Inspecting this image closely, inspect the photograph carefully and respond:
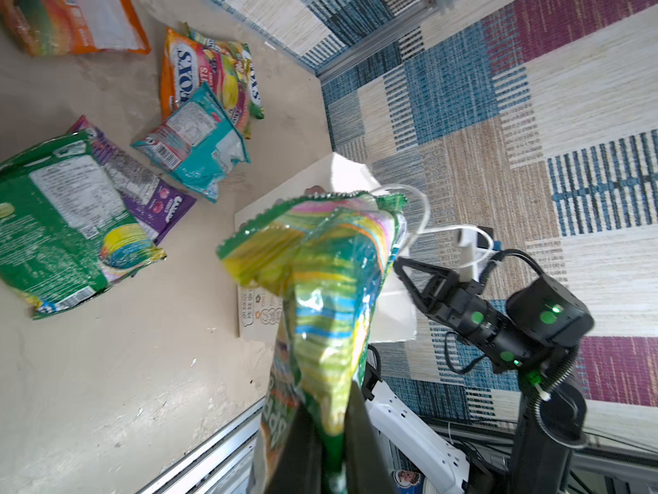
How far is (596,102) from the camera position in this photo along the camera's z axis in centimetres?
53.0

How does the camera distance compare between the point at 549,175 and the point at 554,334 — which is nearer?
the point at 554,334

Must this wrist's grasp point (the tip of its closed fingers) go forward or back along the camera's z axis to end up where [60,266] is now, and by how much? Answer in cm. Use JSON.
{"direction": "forward", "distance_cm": 18.8}

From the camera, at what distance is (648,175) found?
50.2 centimetres

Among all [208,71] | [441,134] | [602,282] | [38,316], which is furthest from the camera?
[441,134]

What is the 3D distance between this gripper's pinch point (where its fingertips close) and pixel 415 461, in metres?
0.505

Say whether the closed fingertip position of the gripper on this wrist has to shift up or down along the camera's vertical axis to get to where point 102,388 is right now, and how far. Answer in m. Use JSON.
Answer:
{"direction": "down", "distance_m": 0.107}

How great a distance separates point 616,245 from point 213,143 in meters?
0.770

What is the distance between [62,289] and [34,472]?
0.169 metres

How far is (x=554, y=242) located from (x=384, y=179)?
1.395ft

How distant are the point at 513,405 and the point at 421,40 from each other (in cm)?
88.9

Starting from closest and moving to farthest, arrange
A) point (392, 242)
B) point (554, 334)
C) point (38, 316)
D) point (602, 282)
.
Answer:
point (392, 242) < point (38, 316) < point (554, 334) < point (602, 282)

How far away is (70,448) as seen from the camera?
0.989 ft

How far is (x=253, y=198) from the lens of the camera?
55.4cm

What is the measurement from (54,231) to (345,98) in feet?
2.557

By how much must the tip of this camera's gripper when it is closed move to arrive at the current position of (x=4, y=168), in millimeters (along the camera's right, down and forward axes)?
(-296, -116, 155)

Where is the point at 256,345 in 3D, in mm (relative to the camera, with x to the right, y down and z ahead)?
(-134, 168, 515)

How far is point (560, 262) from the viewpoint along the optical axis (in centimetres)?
59.1

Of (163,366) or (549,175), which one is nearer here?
(163,366)

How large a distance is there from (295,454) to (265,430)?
41 millimetres

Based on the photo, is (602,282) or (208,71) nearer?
(208,71)

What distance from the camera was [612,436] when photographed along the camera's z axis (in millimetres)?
588

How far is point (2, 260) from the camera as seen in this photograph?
25.8cm

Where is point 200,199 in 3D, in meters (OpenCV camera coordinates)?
(-0.216, -0.076, 0.463)

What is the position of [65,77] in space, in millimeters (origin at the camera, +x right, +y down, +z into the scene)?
(-328, -197, 337)

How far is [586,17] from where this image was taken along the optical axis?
0.525m

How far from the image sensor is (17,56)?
304mm
